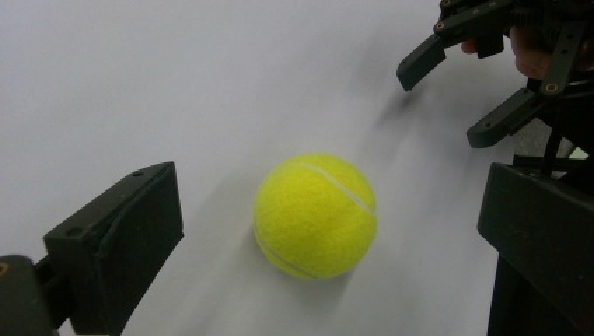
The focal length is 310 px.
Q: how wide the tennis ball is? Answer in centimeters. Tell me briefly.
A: Approximately 5.9 centimetres.
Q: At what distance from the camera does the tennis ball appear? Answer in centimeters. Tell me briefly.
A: About 13.6 centimetres.
